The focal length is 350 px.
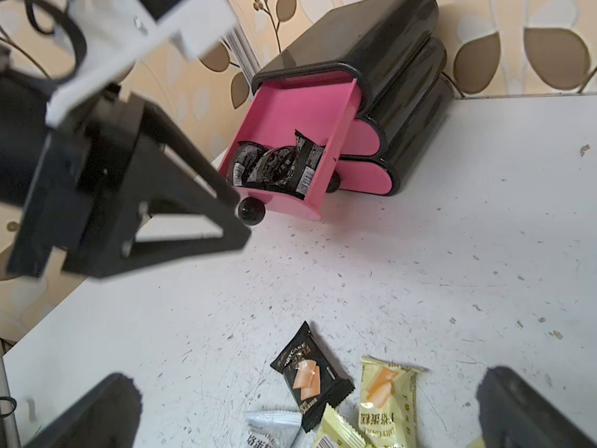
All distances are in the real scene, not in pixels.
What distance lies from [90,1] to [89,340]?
526mm

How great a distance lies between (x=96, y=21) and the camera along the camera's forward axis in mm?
140

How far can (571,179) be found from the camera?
373 mm

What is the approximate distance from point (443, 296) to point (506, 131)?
257 mm

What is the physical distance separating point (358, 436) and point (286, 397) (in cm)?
8.7

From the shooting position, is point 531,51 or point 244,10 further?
point 244,10

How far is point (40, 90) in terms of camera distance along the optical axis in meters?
0.166

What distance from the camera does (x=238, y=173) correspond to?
410 mm

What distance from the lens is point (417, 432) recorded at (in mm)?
284

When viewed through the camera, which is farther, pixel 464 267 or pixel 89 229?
pixel 464 267

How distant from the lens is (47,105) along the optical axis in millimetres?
163

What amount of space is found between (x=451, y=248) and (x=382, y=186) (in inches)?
4.72

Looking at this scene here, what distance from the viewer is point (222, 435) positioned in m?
0.353

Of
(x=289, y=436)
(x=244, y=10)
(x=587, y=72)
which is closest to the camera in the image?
(x=289, y=436)

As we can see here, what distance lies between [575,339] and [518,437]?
257 mm

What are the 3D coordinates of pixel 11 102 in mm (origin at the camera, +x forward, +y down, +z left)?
(156, -51, 129)

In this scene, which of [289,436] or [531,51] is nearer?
[289,436]

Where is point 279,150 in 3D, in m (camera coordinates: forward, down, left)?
(0.395, -0.078, 0.021)

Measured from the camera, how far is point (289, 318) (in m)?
0.409

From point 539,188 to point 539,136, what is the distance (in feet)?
0.299

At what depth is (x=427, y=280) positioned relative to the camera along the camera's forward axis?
0.367m

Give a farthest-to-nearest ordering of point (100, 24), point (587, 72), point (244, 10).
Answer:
point (244, 10)
point (587, 72)
point (100, 24)

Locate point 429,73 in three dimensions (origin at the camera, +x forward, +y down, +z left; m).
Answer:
(0.473, -0.194, -0.180)
